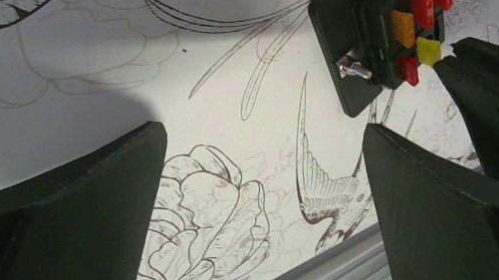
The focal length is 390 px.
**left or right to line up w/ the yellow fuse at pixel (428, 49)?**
Hmm, right.

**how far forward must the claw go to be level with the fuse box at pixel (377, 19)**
Approx. 5.6 centimeters.

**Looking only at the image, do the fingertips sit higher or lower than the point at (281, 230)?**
The fingertips are higher in the image.

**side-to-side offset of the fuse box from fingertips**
It's 5.8 centimeters right.

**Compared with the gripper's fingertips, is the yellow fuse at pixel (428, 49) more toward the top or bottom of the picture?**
The yellow fuse at pixel (428, 49) is closer to the top edge than the gripper's fingertips.

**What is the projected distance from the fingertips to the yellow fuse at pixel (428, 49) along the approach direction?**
It's 5.9 centimeters.

